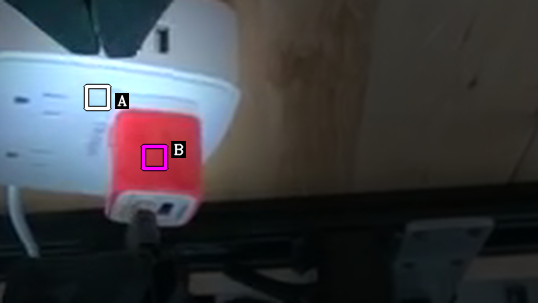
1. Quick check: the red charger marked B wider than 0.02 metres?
yes
